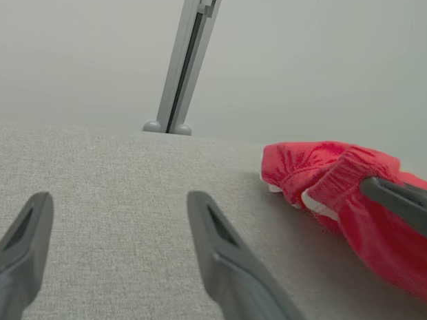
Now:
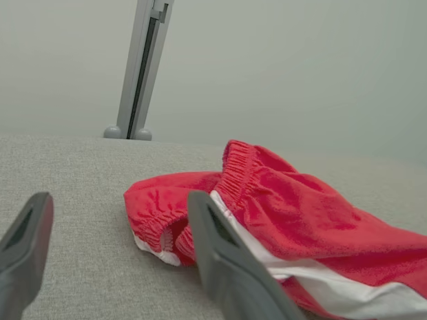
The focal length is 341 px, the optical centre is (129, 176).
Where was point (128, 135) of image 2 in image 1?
[167, 130]
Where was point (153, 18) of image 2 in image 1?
[199, 13]
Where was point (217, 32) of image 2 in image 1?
[264, 27]
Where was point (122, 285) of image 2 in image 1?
[180, 276]
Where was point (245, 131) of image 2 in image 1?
[287, 131]
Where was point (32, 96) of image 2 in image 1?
[76, 89]
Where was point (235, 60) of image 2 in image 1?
[281, 57]
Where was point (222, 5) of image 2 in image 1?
[271, 1]
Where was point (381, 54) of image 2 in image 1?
out of view
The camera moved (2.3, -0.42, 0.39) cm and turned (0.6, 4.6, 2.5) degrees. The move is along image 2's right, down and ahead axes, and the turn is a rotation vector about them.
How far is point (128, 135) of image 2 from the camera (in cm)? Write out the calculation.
Same point in image 1: (167, 130)
Lens distortion: small
Corrected for the turn = (167, 130) rotated by (-0.6, -4.6, -2.5) degrees = (137, 133)
Shift in x = 137 - 128 = 9 px, too small to triangulate
Depth by eye ≈ 81.9 cm
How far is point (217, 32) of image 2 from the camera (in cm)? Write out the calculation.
Same point in image 1: (264, 27)
Lens distortion: small
Corrected for the turn = (264, 27) rotated by (-0.6, -4.6, -2.5) degrees = (226, 30)
Shift in x = 226 - 217 = 9 px, too small to triangulate
Depth by eye ≈ 69.8 cm
